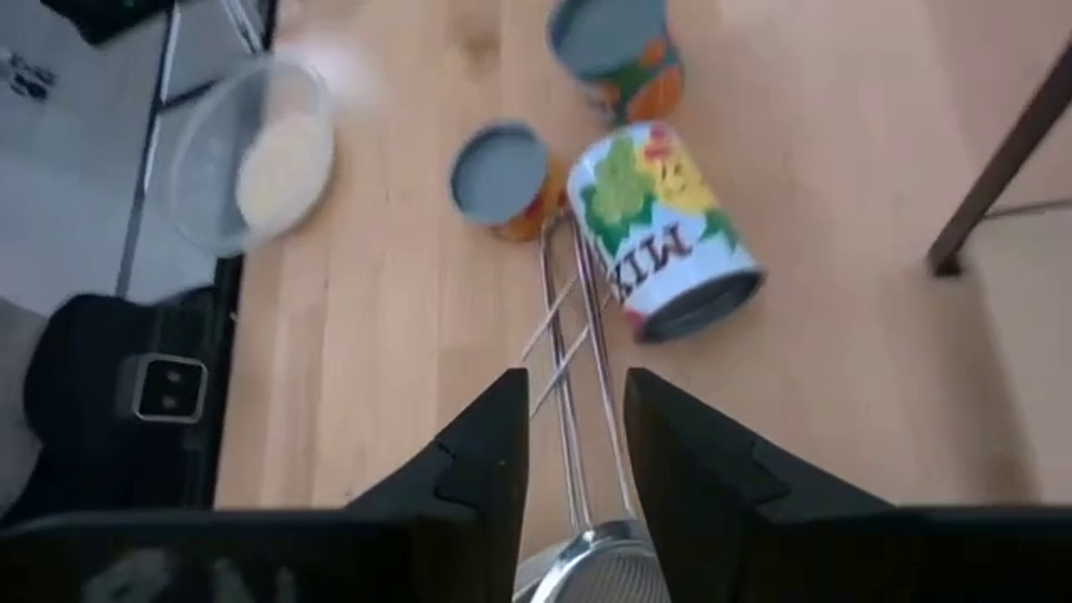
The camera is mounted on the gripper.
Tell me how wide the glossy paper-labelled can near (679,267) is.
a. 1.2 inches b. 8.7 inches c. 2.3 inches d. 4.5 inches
c
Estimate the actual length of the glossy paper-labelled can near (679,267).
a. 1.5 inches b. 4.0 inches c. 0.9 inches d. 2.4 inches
b
